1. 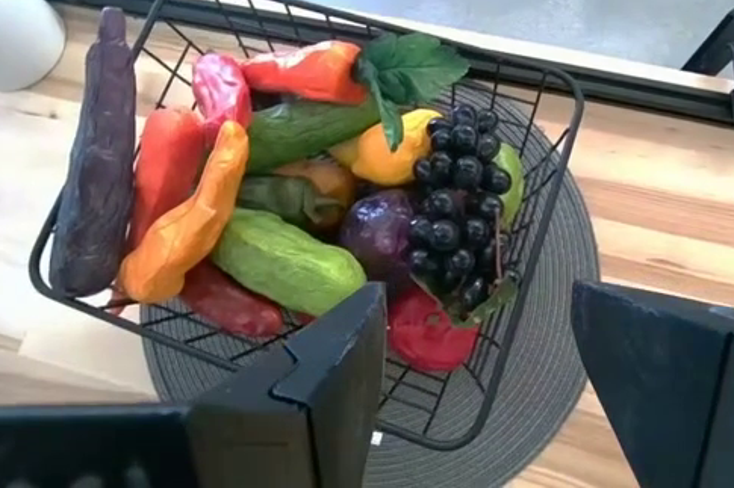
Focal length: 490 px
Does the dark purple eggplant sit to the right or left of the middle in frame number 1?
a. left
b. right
a
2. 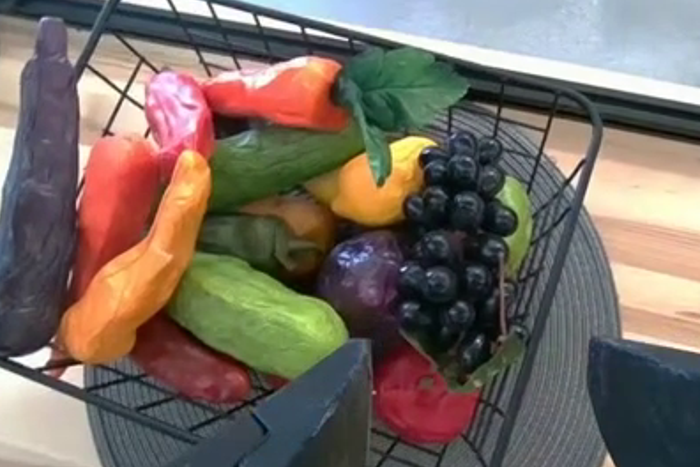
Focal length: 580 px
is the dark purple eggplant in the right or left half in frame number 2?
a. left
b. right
a
